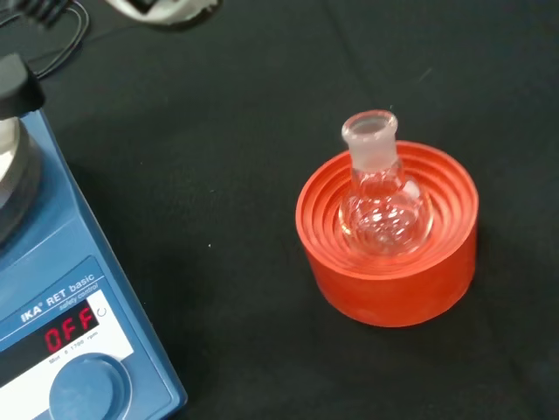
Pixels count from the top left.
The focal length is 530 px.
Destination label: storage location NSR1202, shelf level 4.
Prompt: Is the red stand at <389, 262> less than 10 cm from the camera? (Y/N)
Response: N.

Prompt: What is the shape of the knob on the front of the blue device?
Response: Round

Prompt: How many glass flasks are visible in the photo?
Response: One

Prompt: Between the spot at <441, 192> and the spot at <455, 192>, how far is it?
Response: 0.8 cm.

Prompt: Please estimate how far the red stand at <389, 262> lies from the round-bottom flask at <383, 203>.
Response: 3.1 cm.

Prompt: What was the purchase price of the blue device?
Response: The purchase price of the blue device cannot be determined from the photo.

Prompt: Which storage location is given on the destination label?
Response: NSR1202

